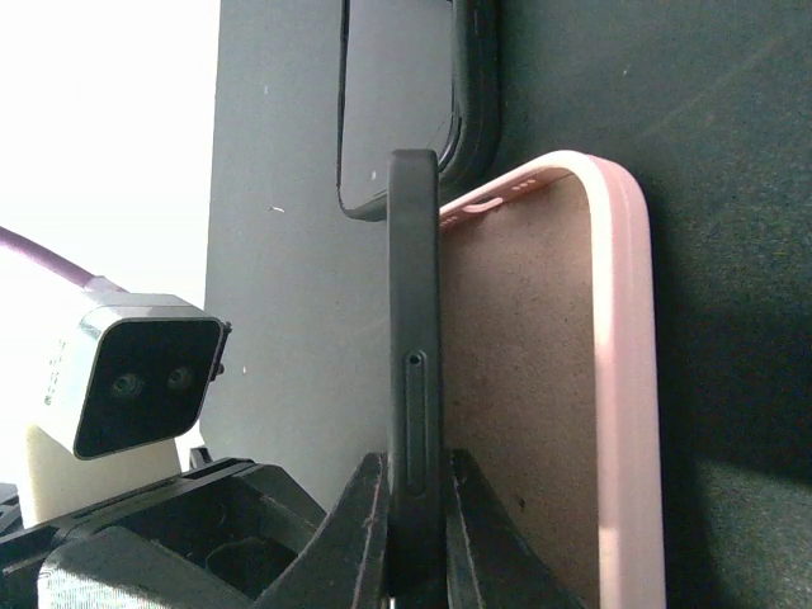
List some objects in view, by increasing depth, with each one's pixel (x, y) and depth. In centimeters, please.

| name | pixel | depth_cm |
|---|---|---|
| black smartphone | [416, 537] | 7.0 |
| pink phone case | [548, 326] | 10.3 |
| black smartphone | [415, 74] | 13.5 |

